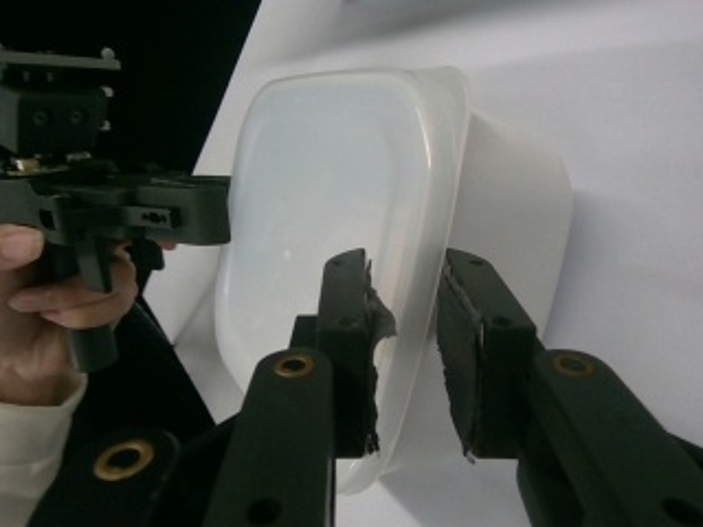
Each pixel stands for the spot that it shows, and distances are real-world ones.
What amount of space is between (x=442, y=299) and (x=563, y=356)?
0.028 meters

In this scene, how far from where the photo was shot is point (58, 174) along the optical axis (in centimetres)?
22.8

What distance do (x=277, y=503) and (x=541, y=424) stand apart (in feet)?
0.121

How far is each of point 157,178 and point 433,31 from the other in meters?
0.162

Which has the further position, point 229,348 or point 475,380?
point 229,348

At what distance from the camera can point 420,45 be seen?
25.9 cm

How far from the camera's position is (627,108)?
0.158 m

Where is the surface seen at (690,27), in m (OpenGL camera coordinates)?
(0.109, 0.076, -0.149)

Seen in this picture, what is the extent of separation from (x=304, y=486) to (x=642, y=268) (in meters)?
0.133

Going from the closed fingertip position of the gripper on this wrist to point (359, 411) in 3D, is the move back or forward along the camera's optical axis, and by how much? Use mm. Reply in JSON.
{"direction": "back", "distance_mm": 39}

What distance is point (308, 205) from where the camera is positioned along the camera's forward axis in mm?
151

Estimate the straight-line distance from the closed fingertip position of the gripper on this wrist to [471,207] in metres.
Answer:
0.028

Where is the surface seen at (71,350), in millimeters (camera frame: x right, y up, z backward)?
(-157, -49, -270)

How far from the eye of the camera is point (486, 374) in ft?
0.236

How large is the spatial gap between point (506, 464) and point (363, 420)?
0.105m

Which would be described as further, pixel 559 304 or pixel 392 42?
pixel 392 42

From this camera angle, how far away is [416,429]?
0.369ft

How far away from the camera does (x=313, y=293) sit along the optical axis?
0.147 metres

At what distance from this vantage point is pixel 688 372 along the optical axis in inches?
4.90

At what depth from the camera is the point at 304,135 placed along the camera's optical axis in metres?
0.155

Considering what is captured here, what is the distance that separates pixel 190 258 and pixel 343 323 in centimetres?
39.6

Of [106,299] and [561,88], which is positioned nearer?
[561,88]

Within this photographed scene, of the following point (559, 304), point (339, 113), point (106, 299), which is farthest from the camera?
point (106, 299)

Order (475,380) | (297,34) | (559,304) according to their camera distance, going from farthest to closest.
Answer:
(297,34), (559,304), (475,380)

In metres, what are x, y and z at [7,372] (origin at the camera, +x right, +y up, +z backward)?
(-0.193, -0.061, -0.271)

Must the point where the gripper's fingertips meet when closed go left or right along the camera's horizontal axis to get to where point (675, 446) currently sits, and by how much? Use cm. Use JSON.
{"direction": "right", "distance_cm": 2.4}

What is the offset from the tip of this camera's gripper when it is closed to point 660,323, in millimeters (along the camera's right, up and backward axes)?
(76, -11, -21)
